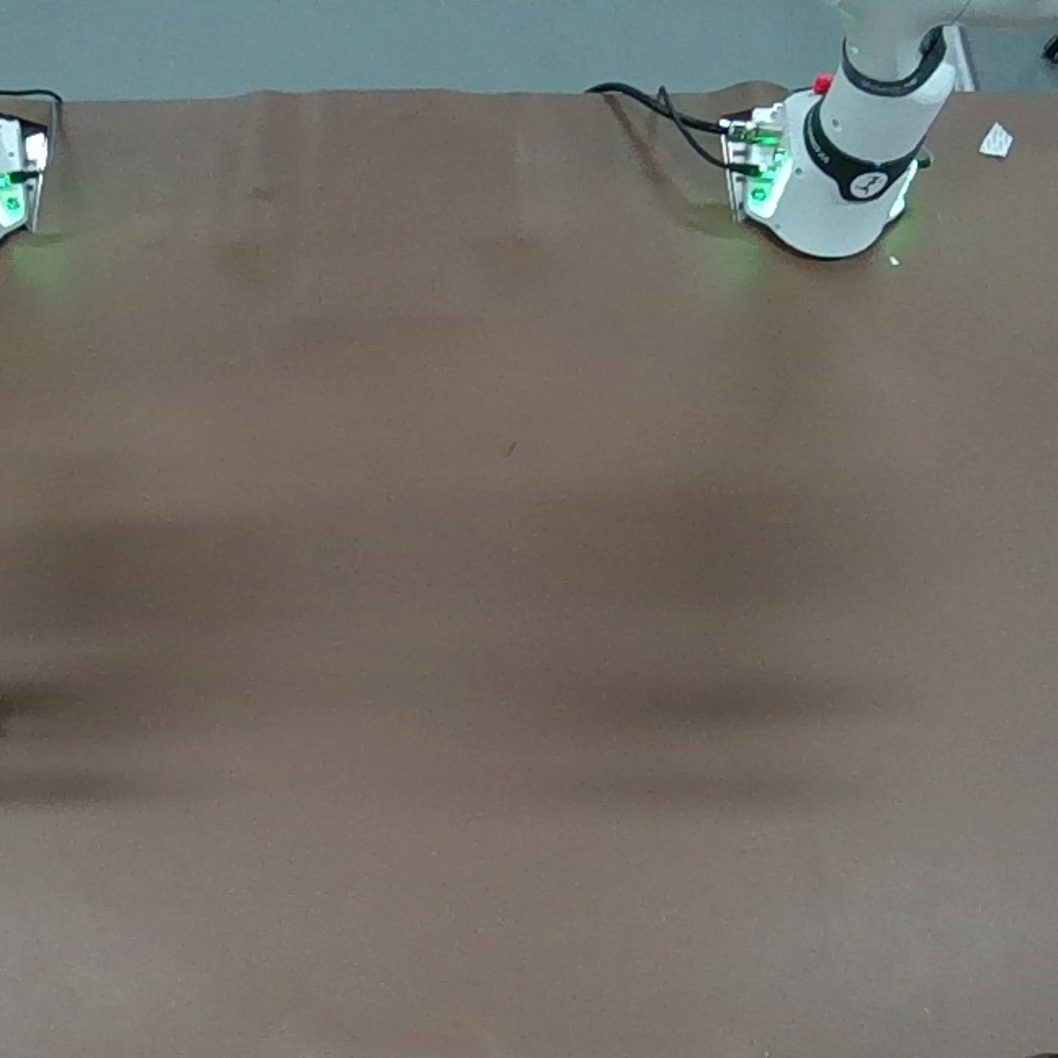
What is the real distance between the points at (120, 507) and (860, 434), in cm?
82.4
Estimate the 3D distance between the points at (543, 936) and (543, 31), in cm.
216.8
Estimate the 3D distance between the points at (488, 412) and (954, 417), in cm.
51.9
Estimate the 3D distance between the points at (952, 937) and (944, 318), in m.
0.693
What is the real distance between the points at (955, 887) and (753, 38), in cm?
215.3
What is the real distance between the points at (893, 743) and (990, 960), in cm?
21.2
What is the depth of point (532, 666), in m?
1.105
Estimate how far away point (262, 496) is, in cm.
118.4
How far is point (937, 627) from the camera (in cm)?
111.1
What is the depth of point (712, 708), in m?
1.085
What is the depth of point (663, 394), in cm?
121.9
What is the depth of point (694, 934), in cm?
101.3
